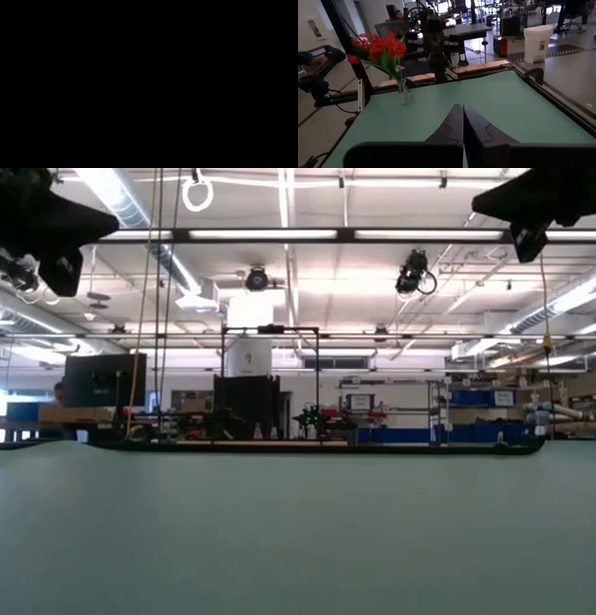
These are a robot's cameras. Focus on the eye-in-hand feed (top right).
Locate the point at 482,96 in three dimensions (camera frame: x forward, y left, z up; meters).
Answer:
(0.603, -0.135, -0.046)

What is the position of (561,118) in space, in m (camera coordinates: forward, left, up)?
(0.442, -0.333, -0.100)

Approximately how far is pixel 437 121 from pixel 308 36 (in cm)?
556.4

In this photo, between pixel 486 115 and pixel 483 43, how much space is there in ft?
3.99

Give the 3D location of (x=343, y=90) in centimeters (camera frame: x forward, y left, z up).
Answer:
(312.5, 216.9, -10.6)

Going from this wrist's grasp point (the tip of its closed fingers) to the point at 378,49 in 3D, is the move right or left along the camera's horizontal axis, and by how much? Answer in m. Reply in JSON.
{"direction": "left", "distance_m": 0.220}

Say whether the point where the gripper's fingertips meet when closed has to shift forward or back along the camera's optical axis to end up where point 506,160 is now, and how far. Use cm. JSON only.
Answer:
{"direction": "back", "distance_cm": 6.8}

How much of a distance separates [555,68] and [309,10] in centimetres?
611.0

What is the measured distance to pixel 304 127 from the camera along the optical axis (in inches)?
82.48

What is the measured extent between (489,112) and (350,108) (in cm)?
61.2

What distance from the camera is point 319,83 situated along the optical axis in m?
0.71

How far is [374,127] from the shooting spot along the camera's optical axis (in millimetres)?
536

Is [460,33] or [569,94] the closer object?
[460,33]

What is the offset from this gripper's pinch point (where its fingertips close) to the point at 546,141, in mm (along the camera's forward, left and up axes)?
(275, -240, -127)

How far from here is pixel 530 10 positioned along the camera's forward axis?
4.34m

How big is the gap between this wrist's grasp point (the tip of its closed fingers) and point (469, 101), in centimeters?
48.7

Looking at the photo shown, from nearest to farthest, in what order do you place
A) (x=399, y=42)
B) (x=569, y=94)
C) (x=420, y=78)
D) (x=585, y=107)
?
(x=399, y=42) → (x=420, y=78) → (x=585, y=107) → (x=569, y=94)

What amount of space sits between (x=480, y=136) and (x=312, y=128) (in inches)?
109.67

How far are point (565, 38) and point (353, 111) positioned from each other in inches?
190.52

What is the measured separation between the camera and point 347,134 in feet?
1.72

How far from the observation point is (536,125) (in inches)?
17.07

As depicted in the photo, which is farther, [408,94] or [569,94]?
[569,94]

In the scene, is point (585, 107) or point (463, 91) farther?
point (585, 107)

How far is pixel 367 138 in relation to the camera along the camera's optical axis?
492 millimetres

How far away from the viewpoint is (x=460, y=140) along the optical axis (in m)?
0.06

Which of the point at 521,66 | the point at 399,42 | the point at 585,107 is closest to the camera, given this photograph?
the point at 399,42

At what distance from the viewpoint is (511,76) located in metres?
0.70
